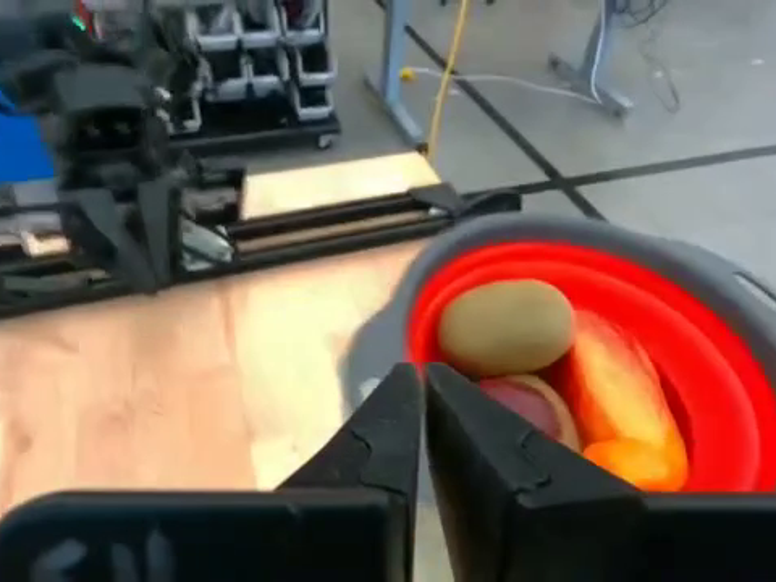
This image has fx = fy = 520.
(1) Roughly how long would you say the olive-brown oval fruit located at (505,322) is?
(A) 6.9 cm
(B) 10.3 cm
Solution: (A) 6.9 cm
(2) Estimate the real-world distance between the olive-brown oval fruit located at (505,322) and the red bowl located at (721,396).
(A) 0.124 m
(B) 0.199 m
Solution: (A) 0.124 m
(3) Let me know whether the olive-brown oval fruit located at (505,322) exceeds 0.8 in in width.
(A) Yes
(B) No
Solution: (A) Yes
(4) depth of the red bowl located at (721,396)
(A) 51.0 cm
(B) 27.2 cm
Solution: (B) 27.2 cm
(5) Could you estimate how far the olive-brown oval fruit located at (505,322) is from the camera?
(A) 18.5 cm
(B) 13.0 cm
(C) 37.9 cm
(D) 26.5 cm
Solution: (D) 26.5 cm
